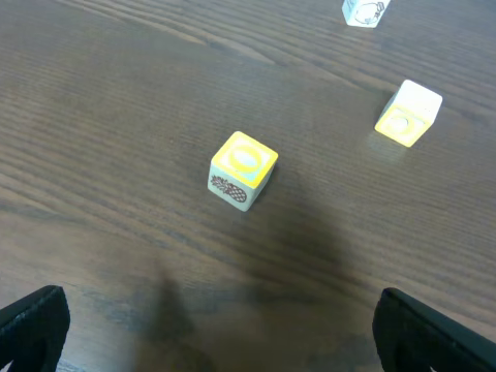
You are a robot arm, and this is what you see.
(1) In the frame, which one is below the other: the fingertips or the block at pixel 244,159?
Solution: the fingertips
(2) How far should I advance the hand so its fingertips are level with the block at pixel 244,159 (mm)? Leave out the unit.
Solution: 108
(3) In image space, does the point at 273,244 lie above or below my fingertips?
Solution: above
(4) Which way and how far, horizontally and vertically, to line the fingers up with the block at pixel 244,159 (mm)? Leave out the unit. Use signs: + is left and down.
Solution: -15, -2
